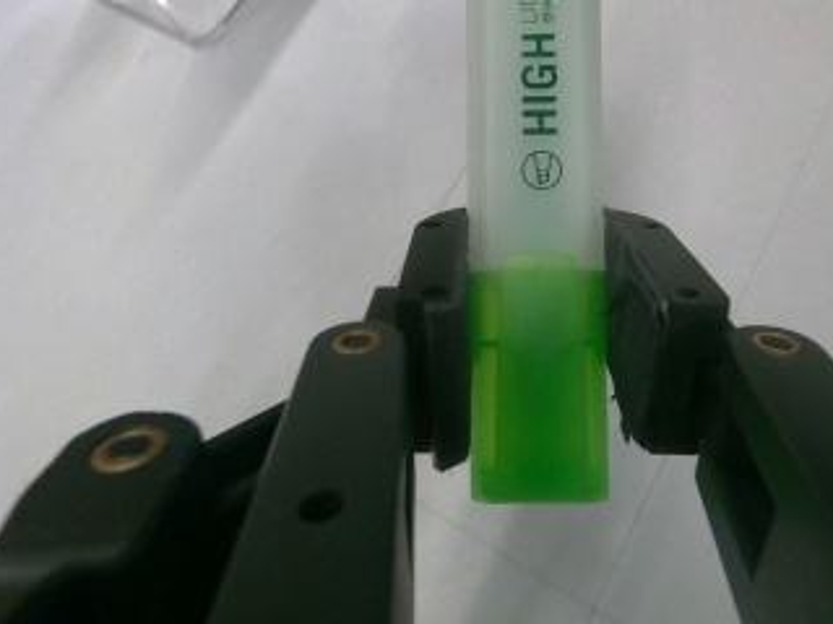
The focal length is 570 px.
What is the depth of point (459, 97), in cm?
18.7
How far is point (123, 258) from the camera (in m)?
0.182
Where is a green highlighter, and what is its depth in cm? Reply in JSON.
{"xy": [537, 196], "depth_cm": 9.1}
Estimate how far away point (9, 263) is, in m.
0.184
